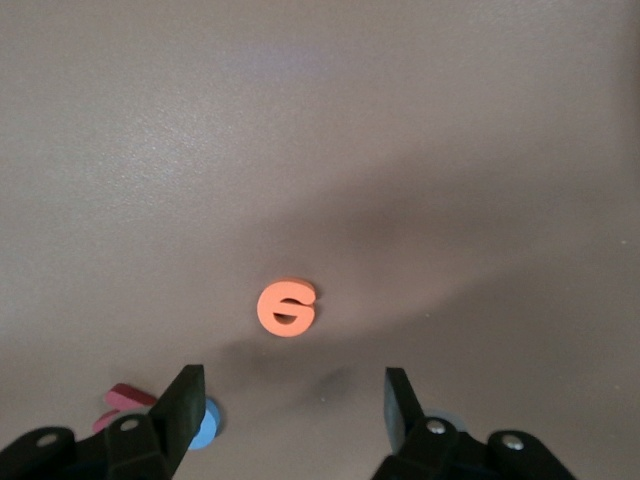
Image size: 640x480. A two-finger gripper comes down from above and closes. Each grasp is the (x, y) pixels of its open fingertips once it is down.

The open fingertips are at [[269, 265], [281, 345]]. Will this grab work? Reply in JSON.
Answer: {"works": true}

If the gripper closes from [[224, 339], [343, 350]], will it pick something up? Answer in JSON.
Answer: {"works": false, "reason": "slips"}

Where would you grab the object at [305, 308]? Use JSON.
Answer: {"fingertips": [[236, 290], [337, 319]]}

